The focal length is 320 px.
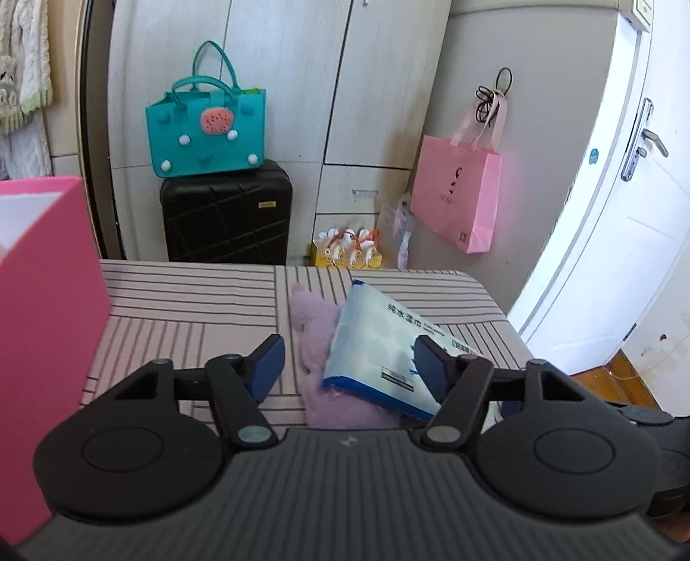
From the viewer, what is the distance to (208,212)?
74.8cm

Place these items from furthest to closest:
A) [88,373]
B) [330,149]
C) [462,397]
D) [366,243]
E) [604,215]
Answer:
[366,243] → [330,149] → [604,215] → [88,373] → [462,397]

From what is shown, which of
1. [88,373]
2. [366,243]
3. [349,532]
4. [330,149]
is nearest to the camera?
[349,532]

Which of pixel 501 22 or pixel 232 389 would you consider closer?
pixel 232 389

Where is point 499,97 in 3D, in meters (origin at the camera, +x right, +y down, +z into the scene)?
(0.392, -0.435, 0.679)

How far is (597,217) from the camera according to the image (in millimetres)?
584

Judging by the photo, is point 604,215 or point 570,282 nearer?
point 604,215

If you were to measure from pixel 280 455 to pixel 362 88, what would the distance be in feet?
3.43

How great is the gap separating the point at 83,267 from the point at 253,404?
17.3cm

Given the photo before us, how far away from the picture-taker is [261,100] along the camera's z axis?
0.69m

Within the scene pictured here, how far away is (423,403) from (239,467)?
0.443 feet

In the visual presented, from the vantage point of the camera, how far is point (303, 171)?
1021 mm

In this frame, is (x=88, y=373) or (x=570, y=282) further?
(x=570, y=282)

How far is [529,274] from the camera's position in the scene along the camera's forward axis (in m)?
0.66

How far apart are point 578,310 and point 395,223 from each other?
700mm

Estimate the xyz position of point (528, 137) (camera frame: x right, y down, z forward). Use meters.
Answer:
(0.429, -0.306, 0.633)

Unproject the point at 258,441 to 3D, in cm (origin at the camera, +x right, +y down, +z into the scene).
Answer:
(-1.8, 3.5, 5.6)

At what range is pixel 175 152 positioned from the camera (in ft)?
2.21

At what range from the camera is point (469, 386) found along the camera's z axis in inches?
3.25

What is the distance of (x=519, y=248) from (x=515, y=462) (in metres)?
0.75

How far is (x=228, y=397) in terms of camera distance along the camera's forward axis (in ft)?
0.25

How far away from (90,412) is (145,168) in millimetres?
1001

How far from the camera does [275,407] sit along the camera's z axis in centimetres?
18.0
